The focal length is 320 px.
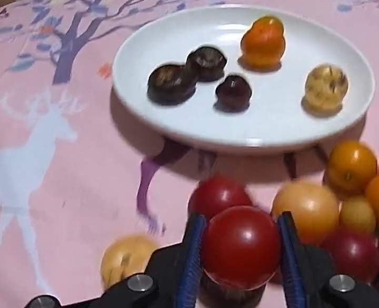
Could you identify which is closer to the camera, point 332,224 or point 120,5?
point 332,224

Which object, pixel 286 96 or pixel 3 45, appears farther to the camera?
pixel 3 45

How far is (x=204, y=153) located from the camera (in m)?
0.258

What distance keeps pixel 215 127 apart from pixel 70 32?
0.309 metres

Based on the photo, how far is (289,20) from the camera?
36.9 centimetres

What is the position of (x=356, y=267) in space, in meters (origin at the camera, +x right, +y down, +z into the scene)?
(0.088, 0.063, 0.151)

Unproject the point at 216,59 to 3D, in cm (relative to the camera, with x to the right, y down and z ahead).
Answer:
(2.5, -9.2, 30.8)

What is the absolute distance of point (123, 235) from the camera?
20.9 cm

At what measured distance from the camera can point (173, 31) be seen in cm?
36.9

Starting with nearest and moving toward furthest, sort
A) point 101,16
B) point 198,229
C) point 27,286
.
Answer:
point 198,229, point 27,286, point 101,16

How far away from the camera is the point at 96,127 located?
287 millimetres

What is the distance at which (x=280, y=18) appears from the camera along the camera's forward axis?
14.72 inches

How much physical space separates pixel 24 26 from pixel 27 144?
329 mm

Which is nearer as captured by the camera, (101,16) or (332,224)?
(332,224)

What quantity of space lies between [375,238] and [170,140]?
176mm

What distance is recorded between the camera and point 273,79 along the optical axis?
0.317 metres

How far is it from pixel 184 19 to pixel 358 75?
216 mm

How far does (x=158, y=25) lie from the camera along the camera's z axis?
1.184 feet

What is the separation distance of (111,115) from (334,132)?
0.196 meters

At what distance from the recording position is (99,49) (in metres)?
0.388

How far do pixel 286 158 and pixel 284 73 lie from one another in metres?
0.121

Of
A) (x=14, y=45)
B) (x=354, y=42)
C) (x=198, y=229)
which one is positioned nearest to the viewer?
(x=198, y=229)

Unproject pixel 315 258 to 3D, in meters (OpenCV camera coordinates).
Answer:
(0.036, 0.032, 0.087)
